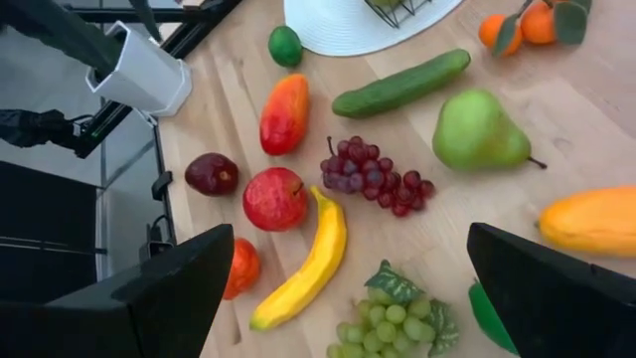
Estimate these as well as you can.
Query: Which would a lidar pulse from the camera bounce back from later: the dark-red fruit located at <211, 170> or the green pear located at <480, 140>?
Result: The dark-red fruit
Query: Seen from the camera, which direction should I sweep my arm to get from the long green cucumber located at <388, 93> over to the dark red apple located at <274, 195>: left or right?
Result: Left
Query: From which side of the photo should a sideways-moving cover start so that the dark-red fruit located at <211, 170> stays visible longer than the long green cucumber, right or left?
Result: Right
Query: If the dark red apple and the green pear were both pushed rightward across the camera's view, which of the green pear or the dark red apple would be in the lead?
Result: The green pear
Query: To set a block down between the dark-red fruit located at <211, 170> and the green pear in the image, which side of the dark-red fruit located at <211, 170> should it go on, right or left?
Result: Right
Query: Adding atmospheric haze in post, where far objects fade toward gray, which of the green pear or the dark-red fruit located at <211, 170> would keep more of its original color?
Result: The green pear
